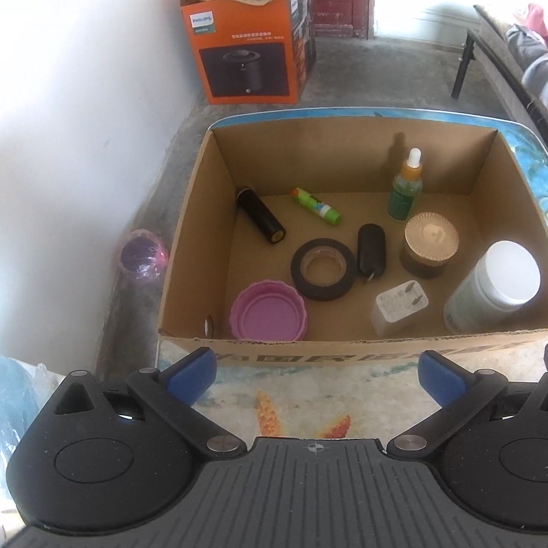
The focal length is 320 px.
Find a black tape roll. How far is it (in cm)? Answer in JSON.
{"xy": [333, 248], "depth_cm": 33.4}
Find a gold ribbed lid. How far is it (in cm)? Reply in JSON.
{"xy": [432, 238], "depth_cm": 29.9}
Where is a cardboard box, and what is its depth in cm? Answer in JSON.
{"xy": [347, 160], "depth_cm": 33.8}
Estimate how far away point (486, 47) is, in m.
0.827
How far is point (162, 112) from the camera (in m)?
1.009
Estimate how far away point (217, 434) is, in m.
0.064
